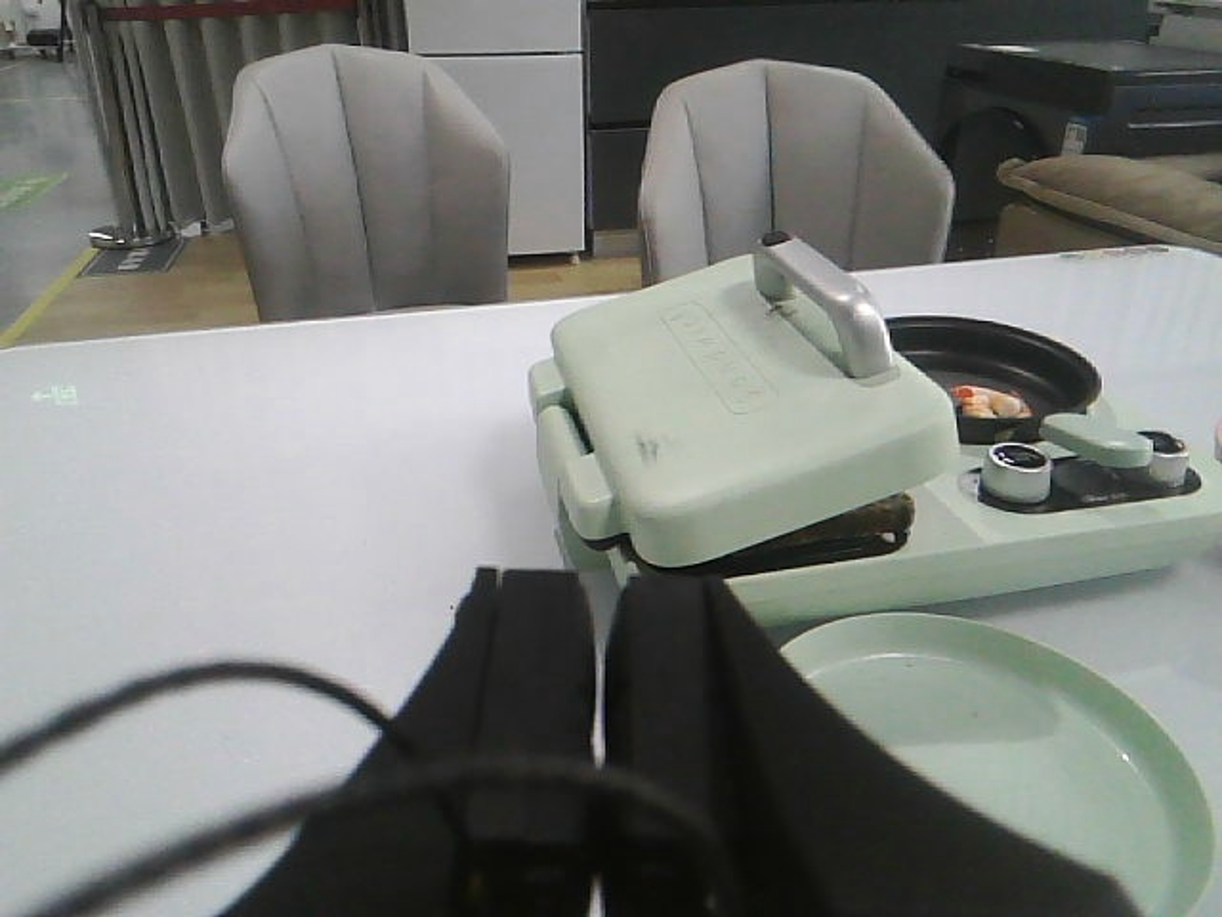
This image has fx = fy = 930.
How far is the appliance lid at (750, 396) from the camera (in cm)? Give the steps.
Real span ≈ 19.3 cm
Endpoints: (545, 471), (888, 347)
Span in the image = sqrt((888 - 545)^2 + (471 - 347)^2) = 365 px
Distance = focal length * real span / span in the image = 930 * 19.3 / 365 = 49.2 cm
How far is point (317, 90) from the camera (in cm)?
163.7
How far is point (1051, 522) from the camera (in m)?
0.480
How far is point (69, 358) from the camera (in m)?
0.828
